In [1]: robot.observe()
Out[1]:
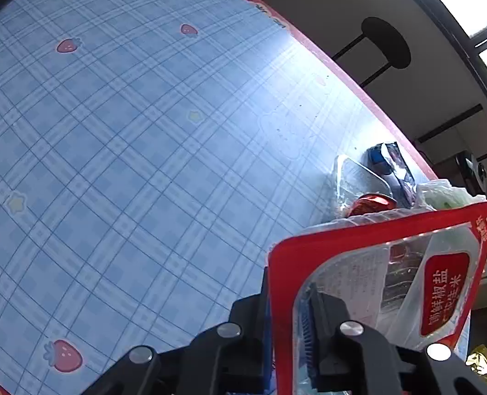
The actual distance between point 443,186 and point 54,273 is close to 41.9 centimetres.
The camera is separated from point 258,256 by 25.8 centimetres.
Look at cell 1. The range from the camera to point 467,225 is 9.8 centimetres.
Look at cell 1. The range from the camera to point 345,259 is 9.8 centimetres.
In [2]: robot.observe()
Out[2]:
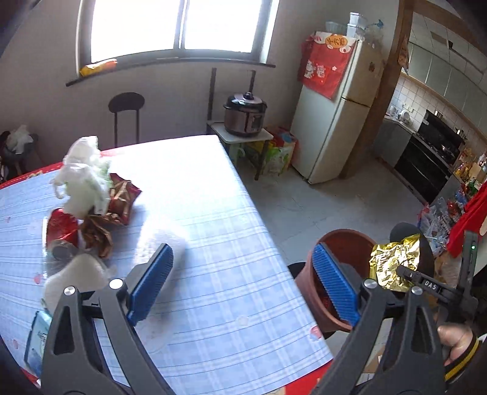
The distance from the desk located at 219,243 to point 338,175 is 193.7 centimetres.
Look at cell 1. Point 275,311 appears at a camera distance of 9.1 centimetres.
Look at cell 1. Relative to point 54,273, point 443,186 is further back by 12.5 centimetres.
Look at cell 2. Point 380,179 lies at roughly 211.9 centimetres from the camera.
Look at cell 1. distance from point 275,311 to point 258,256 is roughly 16.7 centimetres
